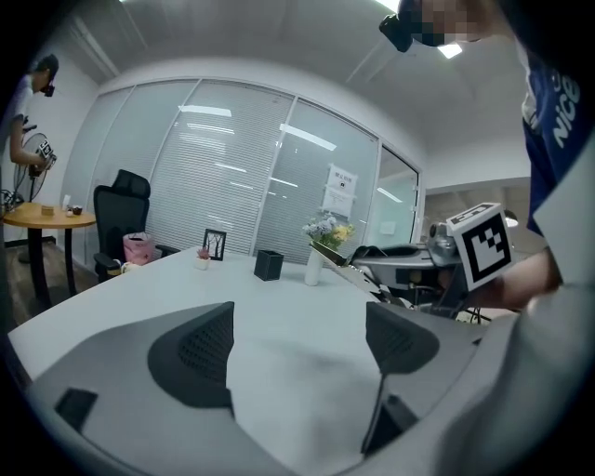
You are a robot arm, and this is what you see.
Seen from the camera, point <195, 244> lies at a depth of 100.5 centimetres.
The distance separating point <303, 185> and point <356, 191> is roughly 57.6 centimetres.
In this image, point <356, 191> is behind point <256, 222> by roughly 24.3 centimetres.
From where the picture was taken, point <253, 126> is about 103.6 centimetres away.
The camera is separated from point <303, 185> by 121.5 centimetres.
Point <266, 117> is at a depth of 105.7 centimetres.
From the look of it, point <225, 244> is 107.3 centimetres from the camera.
